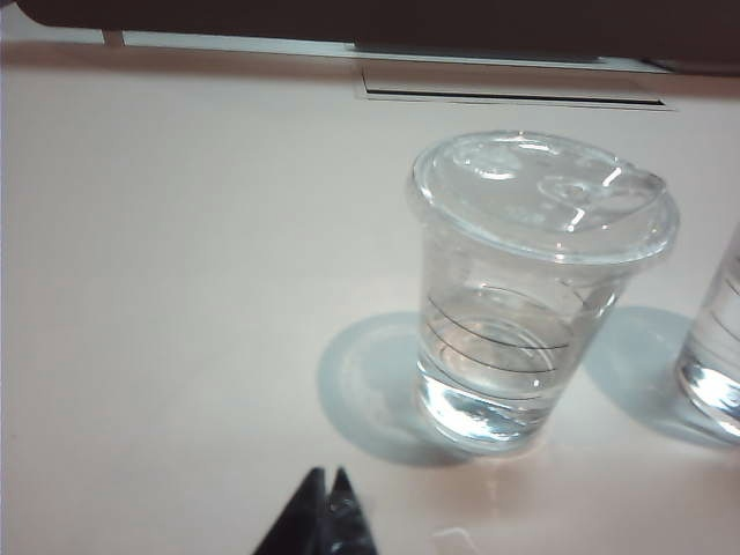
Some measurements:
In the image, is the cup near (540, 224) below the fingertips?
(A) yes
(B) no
B
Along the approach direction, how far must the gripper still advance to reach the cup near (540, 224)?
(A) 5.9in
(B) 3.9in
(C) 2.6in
B
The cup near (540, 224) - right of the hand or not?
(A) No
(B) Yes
B
